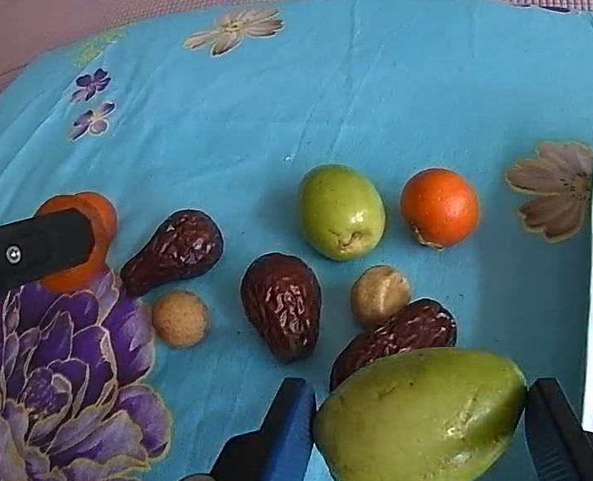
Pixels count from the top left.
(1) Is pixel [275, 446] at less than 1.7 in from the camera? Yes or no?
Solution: no
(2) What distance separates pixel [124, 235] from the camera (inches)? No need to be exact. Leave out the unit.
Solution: 12
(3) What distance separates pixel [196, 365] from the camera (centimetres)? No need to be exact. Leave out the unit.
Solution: 22
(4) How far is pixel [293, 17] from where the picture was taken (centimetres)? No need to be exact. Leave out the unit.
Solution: 40
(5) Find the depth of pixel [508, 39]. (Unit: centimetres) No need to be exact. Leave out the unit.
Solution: 32
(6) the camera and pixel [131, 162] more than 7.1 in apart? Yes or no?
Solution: yes
